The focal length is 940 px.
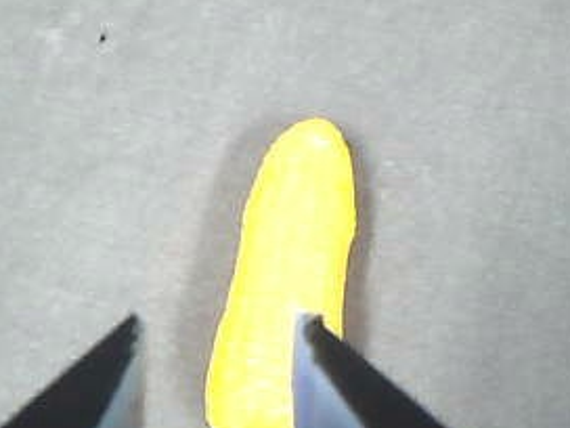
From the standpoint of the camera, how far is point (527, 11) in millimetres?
430

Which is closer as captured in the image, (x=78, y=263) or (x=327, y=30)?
(x=78, y=263)

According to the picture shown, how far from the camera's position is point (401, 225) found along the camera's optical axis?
15.03 inches

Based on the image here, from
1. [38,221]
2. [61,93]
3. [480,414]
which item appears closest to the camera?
[480,414]

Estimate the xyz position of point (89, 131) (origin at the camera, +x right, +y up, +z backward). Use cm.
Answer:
(-8.3, 3.5, -39.6)

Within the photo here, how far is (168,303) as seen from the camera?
364 millimetres

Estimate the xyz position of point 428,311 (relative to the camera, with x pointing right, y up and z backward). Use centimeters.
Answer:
(5.4, -3.7, -36.6)

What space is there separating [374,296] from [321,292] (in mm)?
46

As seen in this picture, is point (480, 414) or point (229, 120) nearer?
point (480, 414)

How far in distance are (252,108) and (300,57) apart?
3.4cm

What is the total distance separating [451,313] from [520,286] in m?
0.030

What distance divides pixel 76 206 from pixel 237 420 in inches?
4.69

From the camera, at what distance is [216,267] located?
1.218ft

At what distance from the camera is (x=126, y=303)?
0.363 metres

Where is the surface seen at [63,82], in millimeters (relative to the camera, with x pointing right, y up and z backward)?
(-97, 57, -406)

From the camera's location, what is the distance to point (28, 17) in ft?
1.379

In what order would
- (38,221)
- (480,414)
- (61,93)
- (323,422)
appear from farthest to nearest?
(61,93) → (38,221) → (480,414) → (323,422)

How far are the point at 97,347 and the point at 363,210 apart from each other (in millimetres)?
273

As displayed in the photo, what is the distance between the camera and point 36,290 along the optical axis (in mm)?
365

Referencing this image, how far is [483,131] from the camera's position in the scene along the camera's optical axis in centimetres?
40.2

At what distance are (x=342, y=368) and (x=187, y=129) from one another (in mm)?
294

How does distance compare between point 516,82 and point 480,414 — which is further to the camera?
point 516,82

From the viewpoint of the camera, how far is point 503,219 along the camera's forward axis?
0.384 metres
